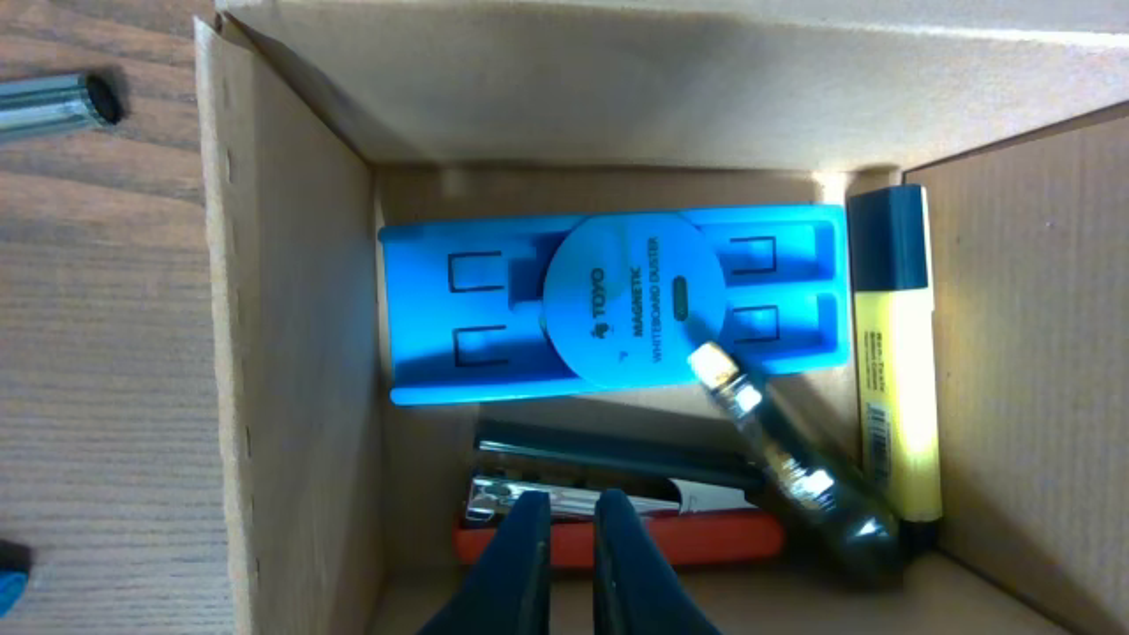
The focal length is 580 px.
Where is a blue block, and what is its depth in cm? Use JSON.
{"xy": [551, 306], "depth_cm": 16.2}
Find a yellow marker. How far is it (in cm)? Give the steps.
Location: (888, 212)
Edge pixels: (886, 190), (906, 546)
Span in pixels = √((906 - 886)² + (546 - 190)²) = 357 px
Physical span ≈ 11.8 cm
Depth = focal length × physical span / span in pixels = 580 × 11.8 / 357 = 19.2 cm
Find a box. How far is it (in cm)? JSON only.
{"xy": [397, 112], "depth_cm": 13.0}
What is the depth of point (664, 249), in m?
0.165
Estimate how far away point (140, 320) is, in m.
0.172
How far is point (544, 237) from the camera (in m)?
0.169
